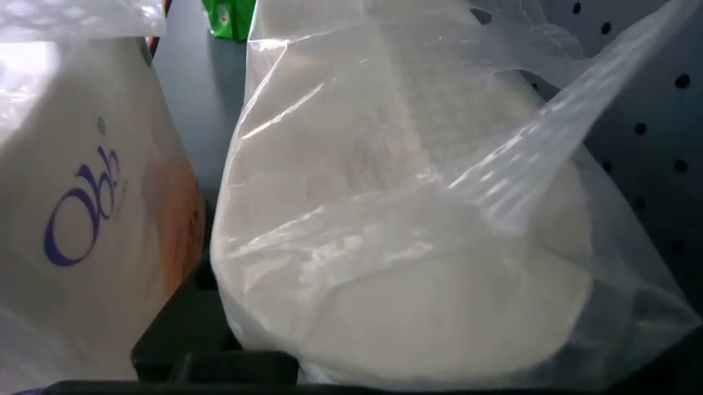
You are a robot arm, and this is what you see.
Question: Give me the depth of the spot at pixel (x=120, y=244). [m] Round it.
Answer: Approx. 0.13 m

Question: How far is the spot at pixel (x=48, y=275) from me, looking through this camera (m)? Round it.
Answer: Approx. 0.10 m

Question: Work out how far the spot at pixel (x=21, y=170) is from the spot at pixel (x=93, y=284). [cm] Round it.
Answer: Approx. 5 cm

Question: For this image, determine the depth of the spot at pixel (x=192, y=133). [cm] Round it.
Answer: Approx. 32 cm

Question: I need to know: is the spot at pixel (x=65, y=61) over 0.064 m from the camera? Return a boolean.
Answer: True

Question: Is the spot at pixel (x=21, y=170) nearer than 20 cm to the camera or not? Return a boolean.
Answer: True

